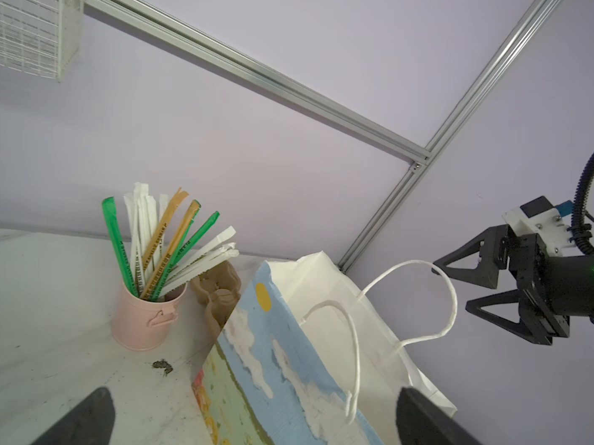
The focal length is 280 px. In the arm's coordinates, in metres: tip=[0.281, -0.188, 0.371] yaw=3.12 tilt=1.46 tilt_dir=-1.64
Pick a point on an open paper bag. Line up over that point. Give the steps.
Open paper bag: pixel (282, 388)
Where the gripper would land: below the image
Gap right in the image ≈ 0.101 m
Gap up in the image ≈ 0.115 m
Image right, in the arm's axes = (cos(yaw), sin(yaw)) = (cos(3.12), sin(3.12)) = (-1.000, 0.022)
Image up, in the arm's axes = (-sin(yaw), cos(yaw)) = (-0.022, -1.000)
Move = gap right * image right + gap up * image up = 0.101 * (-1.000, 0.022) + 0.115 * (-0.022, -1.000) = (-0.104, -0.113) m
New position = tip + move = (0.281, -0.188) + (-0.104, -0.113) = (0.177, -0.301) m
Length of the move = sqrt((-0.104)^2 + (-0.113)^2) = 0.154 m
Already lined up (within 0.02 m)? 0.154 >= 0.02, so no
